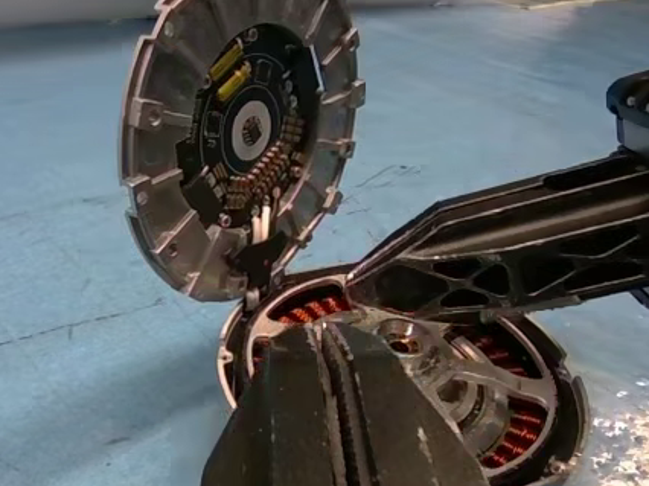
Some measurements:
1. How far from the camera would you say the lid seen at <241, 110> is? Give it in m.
Close to 0.158 m.
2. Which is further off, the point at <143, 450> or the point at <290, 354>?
The point at <143, 450>, by depth.
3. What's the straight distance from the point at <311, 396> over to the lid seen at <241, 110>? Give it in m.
I get 0.099 m.
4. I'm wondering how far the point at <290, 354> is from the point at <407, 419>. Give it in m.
They're about 0.022 m apart.
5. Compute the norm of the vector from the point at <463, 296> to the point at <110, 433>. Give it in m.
~0.106 m
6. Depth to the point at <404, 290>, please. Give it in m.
Roughly 0.152 m from the viewpoint.
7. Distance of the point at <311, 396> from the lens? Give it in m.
Around 0.077 m.
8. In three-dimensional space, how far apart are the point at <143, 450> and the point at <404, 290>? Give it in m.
~0.086 m
